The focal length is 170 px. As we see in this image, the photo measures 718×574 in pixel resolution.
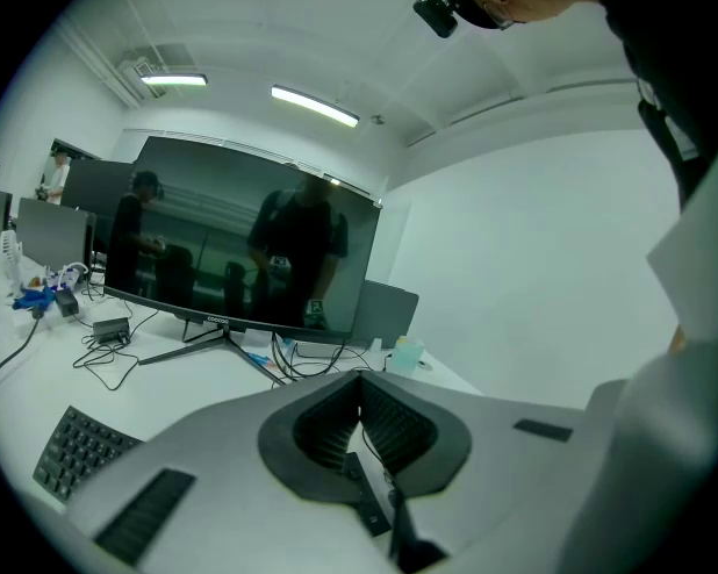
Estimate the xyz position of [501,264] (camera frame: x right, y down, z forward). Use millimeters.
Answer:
(1013, -161, 1042)

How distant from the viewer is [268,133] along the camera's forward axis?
1914mm

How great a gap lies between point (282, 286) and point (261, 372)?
0.205 meters

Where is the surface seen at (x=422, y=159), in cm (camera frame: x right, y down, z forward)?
(99.9, -201.8, 232.2)

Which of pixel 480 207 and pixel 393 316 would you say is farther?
pixel 480 207

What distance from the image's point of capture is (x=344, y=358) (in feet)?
1.726

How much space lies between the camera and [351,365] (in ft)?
1.636

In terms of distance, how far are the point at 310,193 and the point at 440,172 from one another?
208.5 cm

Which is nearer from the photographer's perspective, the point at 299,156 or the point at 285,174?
the point at 285,174

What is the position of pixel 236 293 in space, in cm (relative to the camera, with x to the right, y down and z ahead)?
(-24.6, 1.3, 31.1)

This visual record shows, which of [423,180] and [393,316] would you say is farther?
[423,180]

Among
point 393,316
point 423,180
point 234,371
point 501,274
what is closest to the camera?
point 234,371

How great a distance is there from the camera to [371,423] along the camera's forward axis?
91mm

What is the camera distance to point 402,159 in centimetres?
274.7

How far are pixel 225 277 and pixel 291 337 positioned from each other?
0.899ft

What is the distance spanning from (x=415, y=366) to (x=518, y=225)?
1.271 meters

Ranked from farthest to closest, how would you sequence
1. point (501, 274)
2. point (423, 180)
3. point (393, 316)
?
1. point (423, 180)
2. point (501, 274)
3. point (393, 316)

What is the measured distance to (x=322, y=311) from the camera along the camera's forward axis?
15.73 inches

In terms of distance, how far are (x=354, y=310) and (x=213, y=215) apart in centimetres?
37.8

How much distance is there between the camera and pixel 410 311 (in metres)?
0.656

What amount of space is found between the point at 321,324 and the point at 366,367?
0.739 ft

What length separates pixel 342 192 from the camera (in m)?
0.377

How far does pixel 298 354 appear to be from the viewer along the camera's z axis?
46.5 cm
